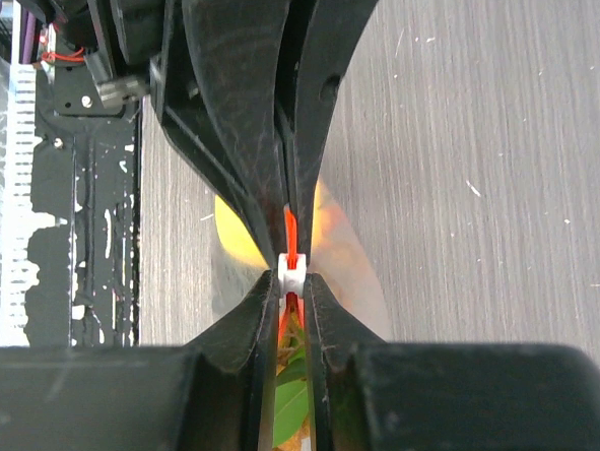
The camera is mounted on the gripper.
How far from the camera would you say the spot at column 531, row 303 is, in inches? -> 18.0 inches
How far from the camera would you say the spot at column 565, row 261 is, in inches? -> 18.4 inches
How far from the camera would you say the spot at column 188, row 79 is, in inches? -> 4.9 inches
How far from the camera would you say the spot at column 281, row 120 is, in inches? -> 4.8 inches
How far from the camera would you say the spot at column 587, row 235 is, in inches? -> 18.7 inches
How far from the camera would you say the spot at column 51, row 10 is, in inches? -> 13.6 inches
